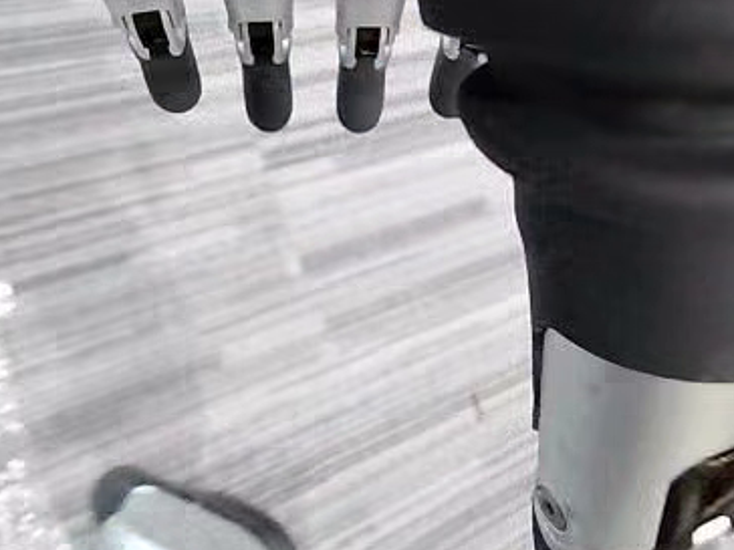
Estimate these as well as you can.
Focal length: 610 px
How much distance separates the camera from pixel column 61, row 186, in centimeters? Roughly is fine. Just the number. 53
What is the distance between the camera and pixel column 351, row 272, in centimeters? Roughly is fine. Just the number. 63
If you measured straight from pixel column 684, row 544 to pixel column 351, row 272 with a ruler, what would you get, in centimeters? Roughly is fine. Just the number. 55
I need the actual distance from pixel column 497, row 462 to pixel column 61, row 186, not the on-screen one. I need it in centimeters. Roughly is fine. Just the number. 52
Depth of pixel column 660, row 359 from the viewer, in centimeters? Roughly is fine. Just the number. 7
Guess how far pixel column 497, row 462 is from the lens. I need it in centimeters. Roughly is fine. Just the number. 67
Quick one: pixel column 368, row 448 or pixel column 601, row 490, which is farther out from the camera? pixel column 368, row 448
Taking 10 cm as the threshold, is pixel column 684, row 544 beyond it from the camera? no
